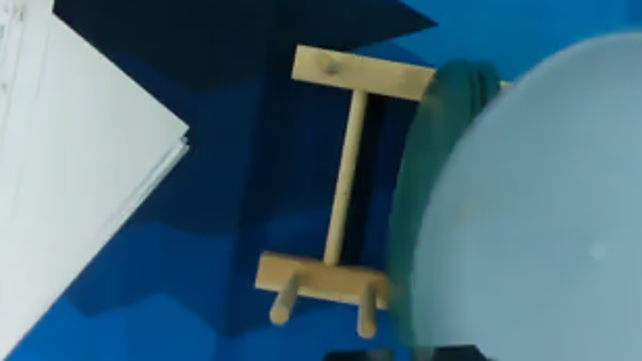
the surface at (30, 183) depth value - 547mm
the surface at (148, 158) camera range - 544mm
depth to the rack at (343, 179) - 541mm
